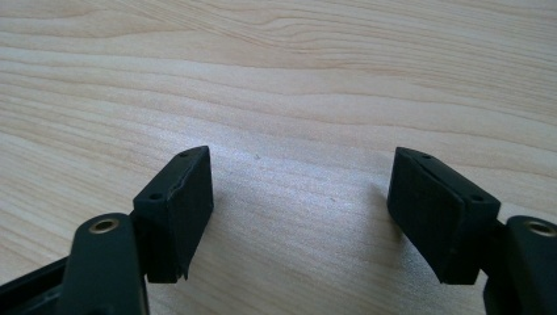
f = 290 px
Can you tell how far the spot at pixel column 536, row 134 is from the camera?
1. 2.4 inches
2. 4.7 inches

2

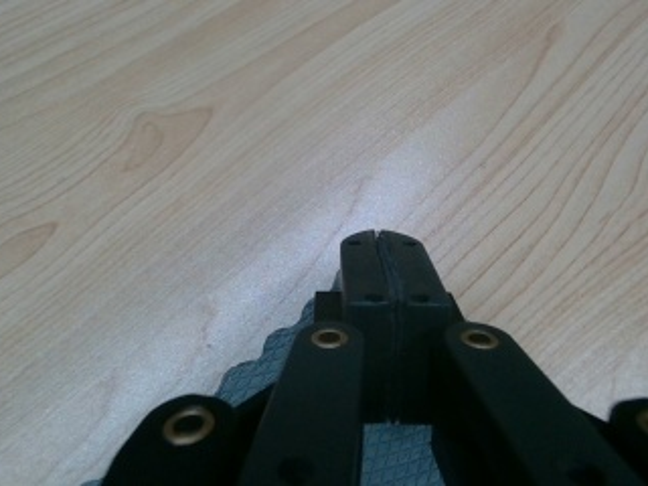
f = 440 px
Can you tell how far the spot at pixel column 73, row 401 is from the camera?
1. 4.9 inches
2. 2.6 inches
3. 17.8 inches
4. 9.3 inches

1

